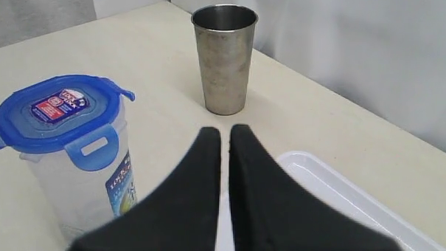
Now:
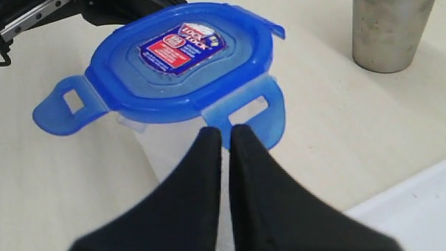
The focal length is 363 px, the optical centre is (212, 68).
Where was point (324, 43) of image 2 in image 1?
[186, 96]
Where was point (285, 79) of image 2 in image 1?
[155, 125]
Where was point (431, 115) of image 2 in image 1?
hidden
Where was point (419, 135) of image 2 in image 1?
hidden
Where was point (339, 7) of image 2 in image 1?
[197, 67]
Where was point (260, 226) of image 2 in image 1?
on the gripper
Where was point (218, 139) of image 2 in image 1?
on the gripper
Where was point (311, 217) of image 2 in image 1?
on the gripper
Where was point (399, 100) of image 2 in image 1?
hidden
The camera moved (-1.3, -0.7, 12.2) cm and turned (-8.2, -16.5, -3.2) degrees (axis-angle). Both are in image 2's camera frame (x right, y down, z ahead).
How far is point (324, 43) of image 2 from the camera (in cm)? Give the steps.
Same point in image 1: (186, 96)
Lens distortion: small
Corrected for the turn = (186, 96) rotated by (8.2, 16.5, 3.2) degrees = (292, 45)
Parallax in x = 292 - 324 = -32 px
Pixels from centre = 292 - 212 = 80 px
Depth = (focal length * move right - pixels from centre * move ahead) / parallax = (363 * (-1.3) - 80 * 12.2) / (-32) = (-471.9 - 976) / (-32) = -1447.9 / (-32) = 45.2 cm
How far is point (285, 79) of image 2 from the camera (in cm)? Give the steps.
Same point in image 1: (155, 125)
Lens distortion: small
Corrected for the turn = (155, 125) rotated by (8.2, 16.5, 3.2) degrees = (259, 72)
Parallax in x = 259 - 285 = -26 px
Pixels from centre = 259 - 212 = 47 px
Depth = (focal length * move right - pixels from centre * move ahead) / parallax = (363 * (-1.3) - 47 * 12.2) / (-26) = (-471.9 - 573.4) / (-26) = -1045.3 / (-26) = 40.2 cm
